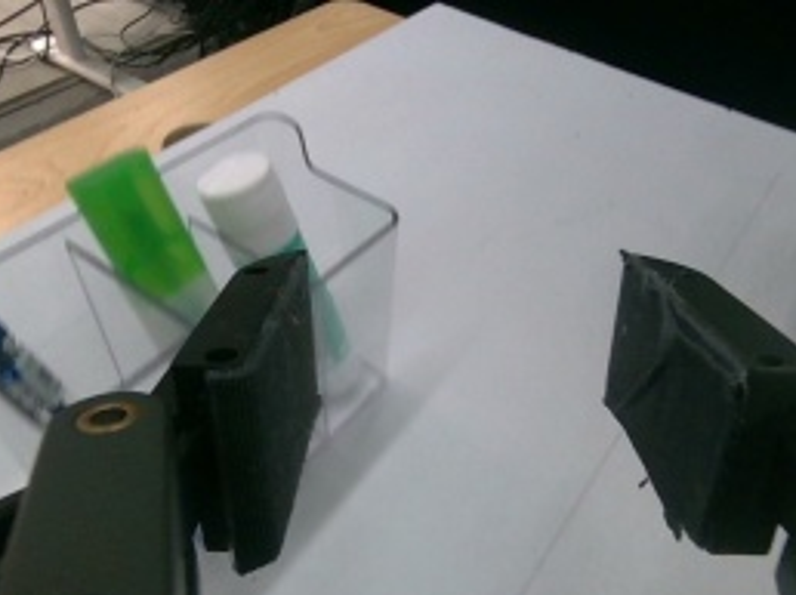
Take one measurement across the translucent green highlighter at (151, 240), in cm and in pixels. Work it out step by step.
Real size ≈ 2.2 cm
Edges: (113, 260), (182, 225)
Apparent size = sqrt((182 - 113)^2 + (260 - 225)^2) = 77 px
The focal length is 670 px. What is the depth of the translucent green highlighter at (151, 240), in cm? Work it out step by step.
Distance from the camera = focal length * real size / apparent size = 670 * 2.2 / 77 = 19.1 cm
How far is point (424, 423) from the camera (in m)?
0.27
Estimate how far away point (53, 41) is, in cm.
161.1
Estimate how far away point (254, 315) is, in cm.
9.4
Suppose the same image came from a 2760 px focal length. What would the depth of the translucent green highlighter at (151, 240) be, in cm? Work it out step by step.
Distance from the camera = focal length * real size / apparent size = 2760 * 2.2 / 77 = 78.9 cm
